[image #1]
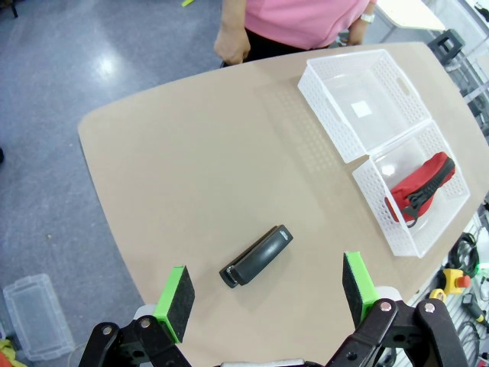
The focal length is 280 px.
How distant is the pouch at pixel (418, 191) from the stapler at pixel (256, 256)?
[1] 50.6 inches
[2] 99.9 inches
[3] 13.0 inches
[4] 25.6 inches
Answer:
3
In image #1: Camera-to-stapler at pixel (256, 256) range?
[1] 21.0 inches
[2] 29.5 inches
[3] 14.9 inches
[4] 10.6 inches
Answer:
3
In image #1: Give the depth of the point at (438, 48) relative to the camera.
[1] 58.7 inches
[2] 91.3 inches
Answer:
2
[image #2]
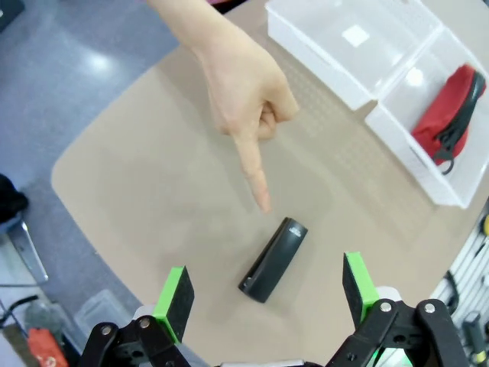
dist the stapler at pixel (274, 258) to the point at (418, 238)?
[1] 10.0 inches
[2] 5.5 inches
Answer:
1
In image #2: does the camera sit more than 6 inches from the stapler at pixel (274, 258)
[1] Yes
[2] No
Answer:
1
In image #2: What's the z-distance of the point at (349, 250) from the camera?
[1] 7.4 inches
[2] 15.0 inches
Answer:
2
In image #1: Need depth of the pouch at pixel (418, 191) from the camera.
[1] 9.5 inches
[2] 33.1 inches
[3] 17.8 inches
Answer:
3
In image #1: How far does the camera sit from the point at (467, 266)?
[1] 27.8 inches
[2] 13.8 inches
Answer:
1
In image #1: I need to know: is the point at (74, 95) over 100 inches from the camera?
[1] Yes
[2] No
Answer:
2
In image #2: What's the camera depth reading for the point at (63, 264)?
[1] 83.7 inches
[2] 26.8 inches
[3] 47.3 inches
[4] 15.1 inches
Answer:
3
